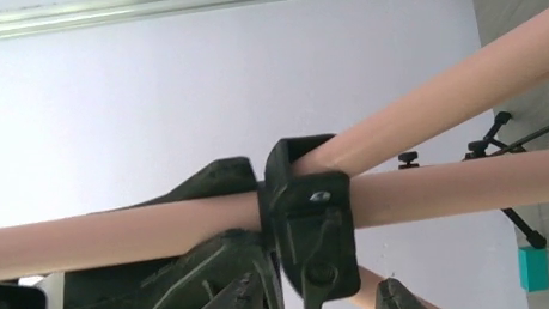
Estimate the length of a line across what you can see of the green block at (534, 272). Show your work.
Real span ≈ 5.1 cm
Edge pixels: (534, 248), (534, 291)
Apparent span = 291 - 248 = 43 px
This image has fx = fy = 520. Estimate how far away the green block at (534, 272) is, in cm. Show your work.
Depth = focal length * real span / apparent span = 520 * 5.1 / 43 = 61.7 cm
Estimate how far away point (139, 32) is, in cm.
79.4
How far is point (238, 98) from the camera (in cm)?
78.7
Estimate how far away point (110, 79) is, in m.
0.785
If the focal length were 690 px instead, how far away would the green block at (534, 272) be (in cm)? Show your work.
Depth = focal length * real span / apparent span = 690 * 5.1 / 43 = 81.8 cm
